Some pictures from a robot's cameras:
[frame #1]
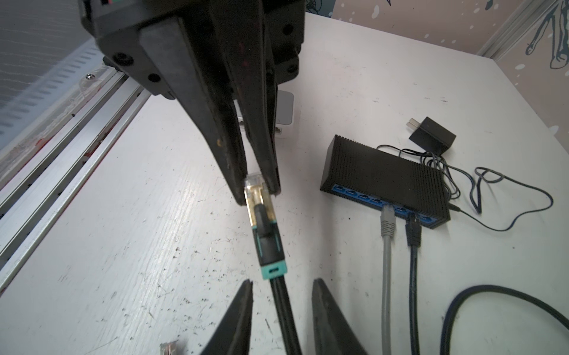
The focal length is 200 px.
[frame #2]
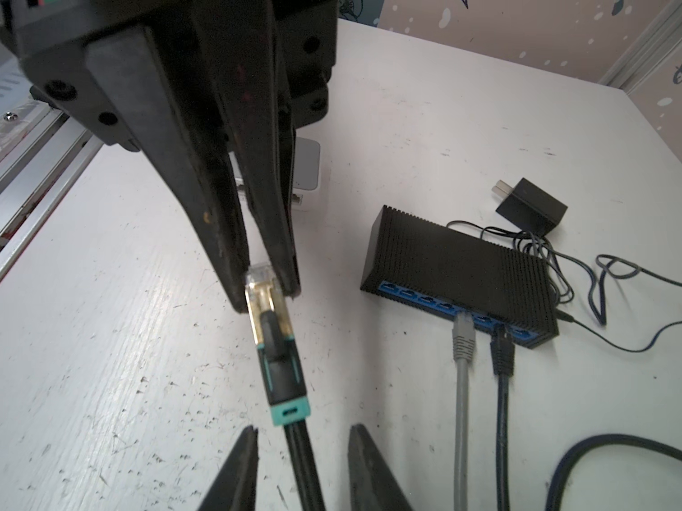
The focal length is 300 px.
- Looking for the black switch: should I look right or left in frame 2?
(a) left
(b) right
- (b) right
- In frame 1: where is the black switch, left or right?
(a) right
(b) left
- (a) right
